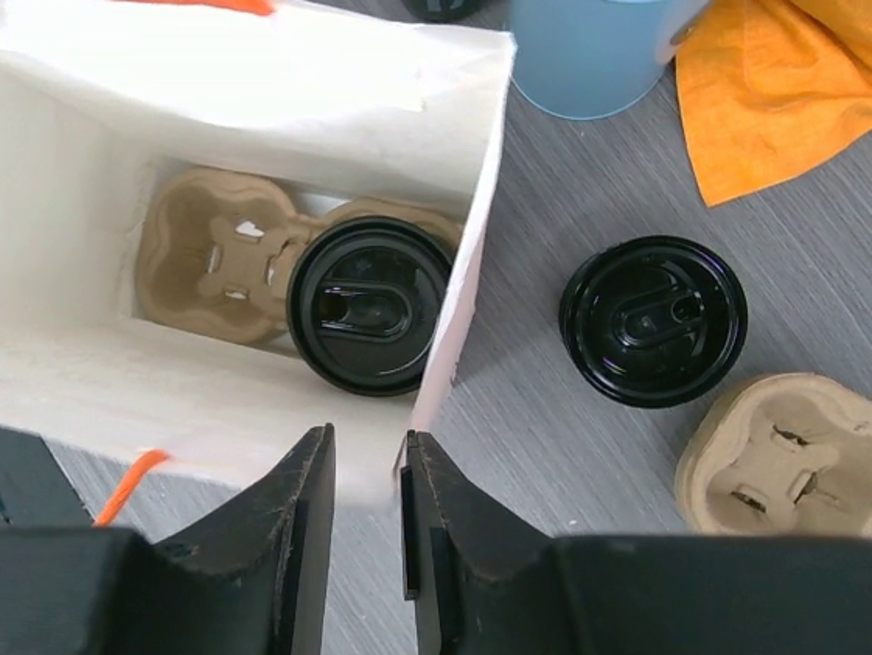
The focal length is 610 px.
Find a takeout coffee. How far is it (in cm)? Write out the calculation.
Pixel: (370, 302)
Endpoints: (341, 387), (384, 216)
Span in pixels = √((384 − 341)² + (387 − 216)²) = 176 px
Physical span ≈ 8.4 cm
Distance = focal length × physical span ÷ span in pixels = 610 × 8.4 ÷ 176 = 29.1 cm
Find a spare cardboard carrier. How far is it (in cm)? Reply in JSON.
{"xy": [782, 455], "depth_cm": 35.8}
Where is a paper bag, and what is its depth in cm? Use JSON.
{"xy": [28, 231], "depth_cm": 28.9}
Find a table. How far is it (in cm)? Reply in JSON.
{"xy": [549, 465], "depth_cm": 40.1}
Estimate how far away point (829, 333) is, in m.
0.372
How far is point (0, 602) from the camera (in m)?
0.032
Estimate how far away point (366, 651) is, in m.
0.425
